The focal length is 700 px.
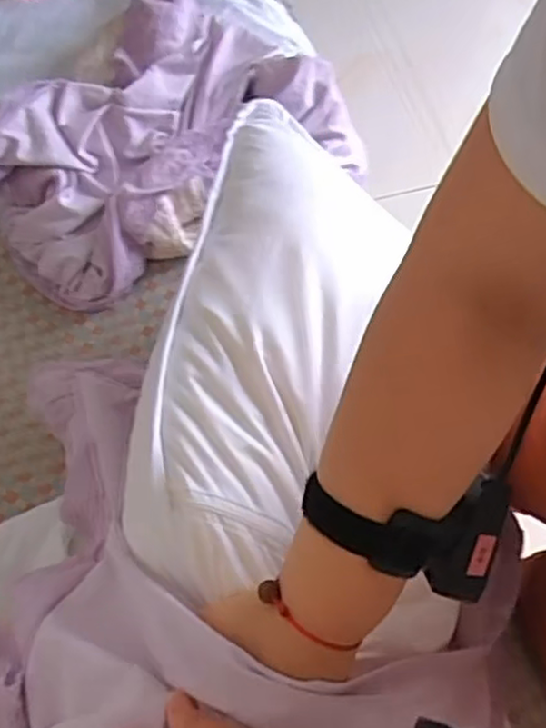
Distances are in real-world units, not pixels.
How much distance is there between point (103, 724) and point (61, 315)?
1.531 ft

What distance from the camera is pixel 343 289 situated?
523 mm

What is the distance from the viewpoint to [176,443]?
1.572 ft

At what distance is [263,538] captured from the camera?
451 millimetres

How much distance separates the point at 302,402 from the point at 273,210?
161mm

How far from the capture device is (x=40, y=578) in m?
0.510

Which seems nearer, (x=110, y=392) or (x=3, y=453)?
(x=110, y=392)

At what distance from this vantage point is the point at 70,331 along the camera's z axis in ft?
2.480

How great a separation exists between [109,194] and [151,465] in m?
0.384

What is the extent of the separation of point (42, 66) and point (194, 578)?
62.7 cm

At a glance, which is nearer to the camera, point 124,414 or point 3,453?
point 124,414

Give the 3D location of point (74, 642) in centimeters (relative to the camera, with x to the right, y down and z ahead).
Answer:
(-12.6, 17.5, 45.1)

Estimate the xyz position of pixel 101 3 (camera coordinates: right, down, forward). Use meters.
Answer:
(-0.207, -0.434, 0.833)

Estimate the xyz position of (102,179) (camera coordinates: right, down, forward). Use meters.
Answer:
(-0.187, -0.202, 0.765)

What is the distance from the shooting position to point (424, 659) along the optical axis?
488 mm

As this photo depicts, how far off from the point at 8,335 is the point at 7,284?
0.202 feet

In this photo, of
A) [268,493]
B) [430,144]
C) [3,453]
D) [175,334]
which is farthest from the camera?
[430,144]

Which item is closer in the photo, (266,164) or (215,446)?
(215,446)

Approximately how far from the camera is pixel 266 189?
57.3 cm

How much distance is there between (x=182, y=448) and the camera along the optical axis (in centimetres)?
47.6

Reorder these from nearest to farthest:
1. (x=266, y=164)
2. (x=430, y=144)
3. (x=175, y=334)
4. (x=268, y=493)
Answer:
(x=268, y=493) < (x=175, y=334) < (x=266, y=164) < (x=430, y=144)

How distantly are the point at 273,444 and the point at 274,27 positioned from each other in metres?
0.613

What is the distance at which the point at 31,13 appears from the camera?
2.762 feet
